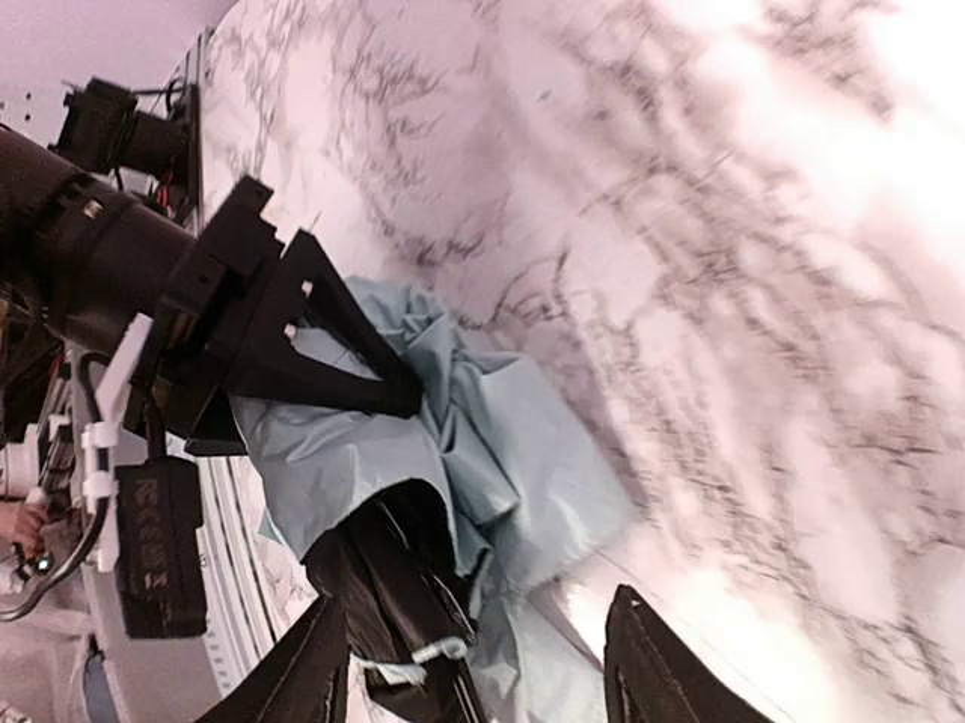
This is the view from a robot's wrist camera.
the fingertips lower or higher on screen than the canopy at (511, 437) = lower
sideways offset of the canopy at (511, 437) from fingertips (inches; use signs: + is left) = -0.5
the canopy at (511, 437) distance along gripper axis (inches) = 3.2
